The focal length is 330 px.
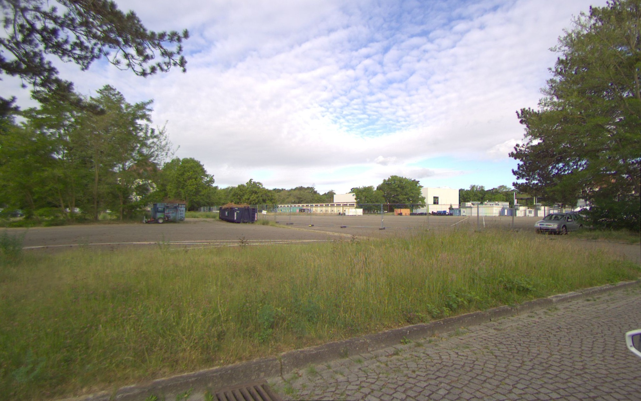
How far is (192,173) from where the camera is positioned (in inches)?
2953

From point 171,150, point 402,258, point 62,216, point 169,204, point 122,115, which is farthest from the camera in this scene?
point 169,204

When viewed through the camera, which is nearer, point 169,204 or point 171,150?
point 171,150

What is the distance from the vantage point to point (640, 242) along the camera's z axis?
52.5 ft

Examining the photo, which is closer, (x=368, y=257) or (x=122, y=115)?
(x=368, y=257)

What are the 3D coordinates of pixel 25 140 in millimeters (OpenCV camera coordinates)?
(-19725, -3950, 21828)

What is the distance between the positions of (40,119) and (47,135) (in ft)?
3.76

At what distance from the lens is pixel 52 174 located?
2486 centimetres

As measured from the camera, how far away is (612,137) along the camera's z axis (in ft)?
62.8

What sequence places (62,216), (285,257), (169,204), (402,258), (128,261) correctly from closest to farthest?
(402,258), (128,261), (285,257), (62,216), (169,204)

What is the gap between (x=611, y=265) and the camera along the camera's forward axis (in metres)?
8.05

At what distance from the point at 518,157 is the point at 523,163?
201 cm

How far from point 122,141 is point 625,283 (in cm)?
3365

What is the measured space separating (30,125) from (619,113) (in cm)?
3870

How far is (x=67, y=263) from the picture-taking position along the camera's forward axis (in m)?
6.46

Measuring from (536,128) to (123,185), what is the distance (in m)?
31.6

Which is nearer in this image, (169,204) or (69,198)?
(69,198)

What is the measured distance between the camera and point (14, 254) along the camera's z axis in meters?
6.72

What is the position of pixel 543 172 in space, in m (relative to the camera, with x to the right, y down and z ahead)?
(17.91, -2.35, 26.74)

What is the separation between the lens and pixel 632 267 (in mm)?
8884

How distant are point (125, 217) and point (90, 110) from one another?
715 inches

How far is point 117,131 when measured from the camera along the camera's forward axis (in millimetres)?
24760

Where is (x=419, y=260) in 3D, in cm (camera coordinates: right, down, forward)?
(194, 112, 664)
